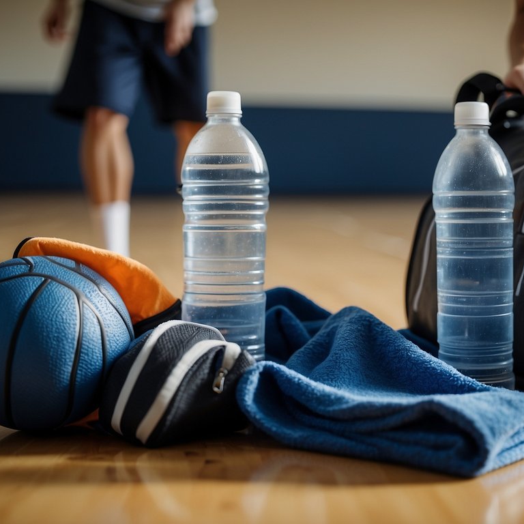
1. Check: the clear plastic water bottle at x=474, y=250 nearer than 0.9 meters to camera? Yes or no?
No.
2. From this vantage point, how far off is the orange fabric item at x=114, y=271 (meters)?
Approximately 1.600 meters.
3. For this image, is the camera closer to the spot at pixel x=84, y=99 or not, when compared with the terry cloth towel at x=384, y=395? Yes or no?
No.
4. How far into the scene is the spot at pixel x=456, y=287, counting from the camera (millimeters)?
Approximately 1701 millimeters.
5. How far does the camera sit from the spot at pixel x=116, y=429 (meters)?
Approximately 1.472 meters.
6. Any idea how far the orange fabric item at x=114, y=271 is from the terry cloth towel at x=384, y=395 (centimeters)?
Approximately 37.8 centimeters.
